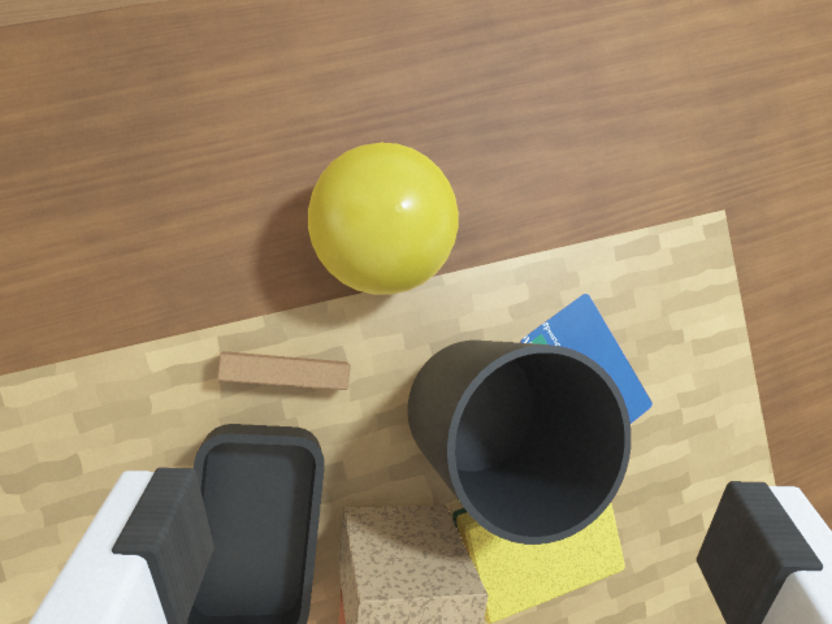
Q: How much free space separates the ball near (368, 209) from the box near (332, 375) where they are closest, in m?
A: 0.040
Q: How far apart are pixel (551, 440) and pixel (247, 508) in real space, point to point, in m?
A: 0.166
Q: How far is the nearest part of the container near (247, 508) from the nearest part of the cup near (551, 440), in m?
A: 0.049
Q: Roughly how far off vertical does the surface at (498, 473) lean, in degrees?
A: 3
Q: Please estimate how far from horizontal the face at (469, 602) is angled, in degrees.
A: 12
